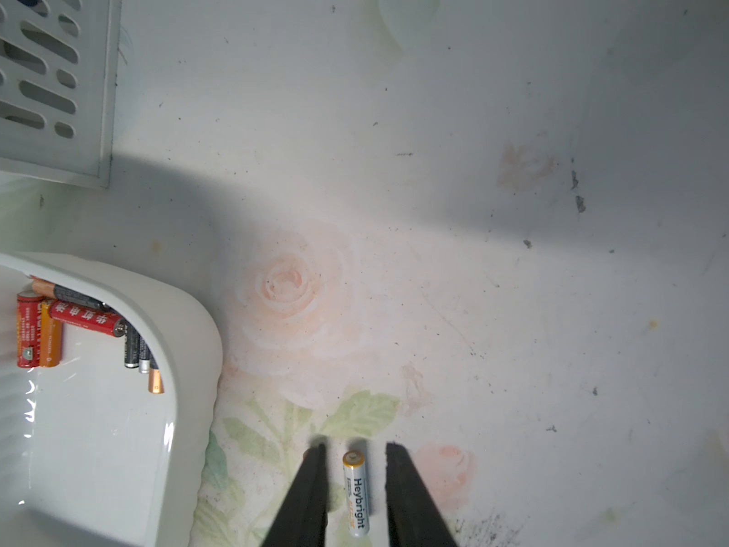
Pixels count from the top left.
The white battery near <356, 492> is how far from pixel <93, 461>? A rough figure will do.
about 20 cm
Distance of pixel <449, 68> relative to pixel <303, 19>? A rough figure will do.
about 9 cm
How far off is pixel <298, 25> from whoever took this picture? A rough figure will do.
about 18 cm
If you stretched a string from pixel <176, 103> straight to pixel <298, 25>, how long would it be? A rough figure will do.
about 9 cm
Please tell me the depth of the white battery near <356, 492> as seen from the camera. A rough figure will do.
about 19 cm
How far into the scene is pixel <176, 103>, counting from the camera? A rough figure will do.
about 18 cm
how far away is pixel <449, 68> from the camera in this shot
A rough figure will do.
about 18 cm
